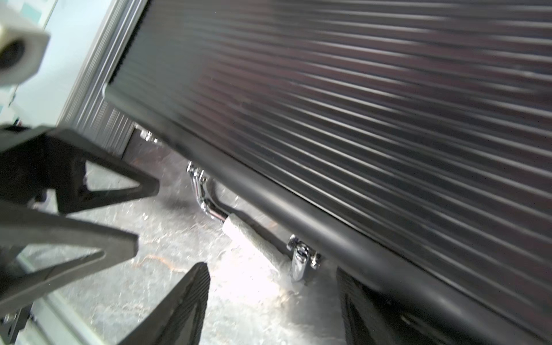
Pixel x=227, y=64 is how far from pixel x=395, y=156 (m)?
0.115 m
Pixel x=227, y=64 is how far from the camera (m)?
0.132 m
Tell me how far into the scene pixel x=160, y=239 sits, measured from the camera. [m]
0.187 m
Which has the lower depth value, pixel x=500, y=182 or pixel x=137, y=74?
pixel x=500, y=182
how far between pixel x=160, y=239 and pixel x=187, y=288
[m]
0.132 m
